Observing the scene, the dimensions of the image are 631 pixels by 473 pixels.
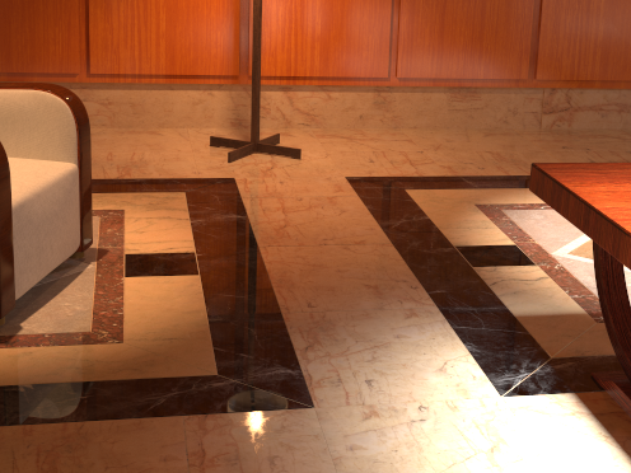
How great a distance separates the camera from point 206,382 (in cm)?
304

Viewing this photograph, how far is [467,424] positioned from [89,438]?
917mm

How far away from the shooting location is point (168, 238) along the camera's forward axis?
4.21 meters

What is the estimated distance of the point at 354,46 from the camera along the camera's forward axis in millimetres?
5970

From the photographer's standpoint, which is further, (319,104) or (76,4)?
(319,104)

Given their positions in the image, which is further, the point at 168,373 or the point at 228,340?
the point at 228,340

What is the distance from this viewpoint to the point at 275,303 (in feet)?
11.8

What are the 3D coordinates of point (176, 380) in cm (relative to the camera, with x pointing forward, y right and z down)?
(305, -37, 38)

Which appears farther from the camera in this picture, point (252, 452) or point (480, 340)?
point (480, 340)

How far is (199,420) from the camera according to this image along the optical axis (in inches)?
112

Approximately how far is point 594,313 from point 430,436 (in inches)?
41.4

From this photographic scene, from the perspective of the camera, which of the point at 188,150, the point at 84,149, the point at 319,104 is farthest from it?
the point at 319,104

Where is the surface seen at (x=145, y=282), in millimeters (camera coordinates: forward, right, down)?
(3756, -551, 150)

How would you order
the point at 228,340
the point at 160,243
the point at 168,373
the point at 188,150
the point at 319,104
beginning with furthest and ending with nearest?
the point at 319,104
the point at 188,150
the point at 160,243
the point at 228,340
the point at 168,373

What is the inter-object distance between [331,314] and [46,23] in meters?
2.89

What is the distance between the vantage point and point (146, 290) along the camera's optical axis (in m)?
3.69

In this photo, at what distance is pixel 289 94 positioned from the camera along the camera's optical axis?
605 cm

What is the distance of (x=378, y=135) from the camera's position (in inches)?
237

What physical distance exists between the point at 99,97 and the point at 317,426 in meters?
3.49

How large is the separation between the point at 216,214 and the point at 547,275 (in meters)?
1.36

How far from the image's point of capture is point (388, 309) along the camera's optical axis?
11.7 ft

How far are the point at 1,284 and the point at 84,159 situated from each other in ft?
2.24

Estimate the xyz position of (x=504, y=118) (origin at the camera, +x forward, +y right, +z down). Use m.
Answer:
(6.28, 1.07, -0.66)
